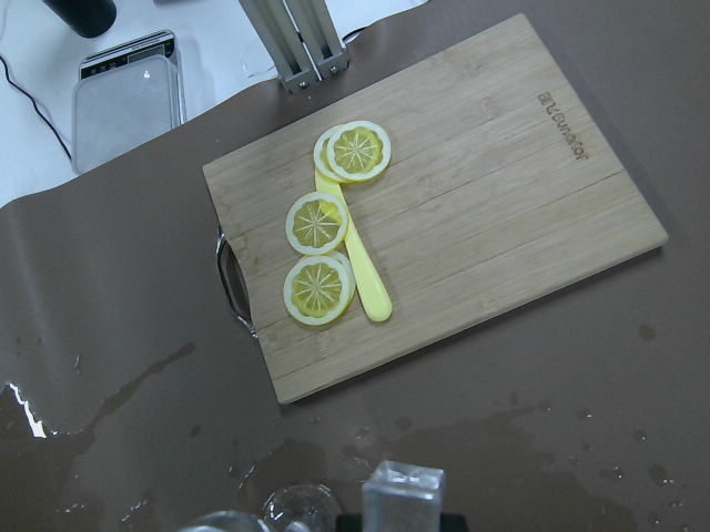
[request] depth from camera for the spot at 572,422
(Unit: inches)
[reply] 15.0in
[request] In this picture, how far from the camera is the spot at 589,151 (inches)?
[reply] 16.3in
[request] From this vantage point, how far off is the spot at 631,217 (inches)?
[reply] 15.6in
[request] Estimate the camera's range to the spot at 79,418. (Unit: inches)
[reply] 18.5in
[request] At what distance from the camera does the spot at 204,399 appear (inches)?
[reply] 17.7in
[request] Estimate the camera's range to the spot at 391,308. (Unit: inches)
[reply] 16.2in
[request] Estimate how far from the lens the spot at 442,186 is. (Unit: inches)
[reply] 17.1in
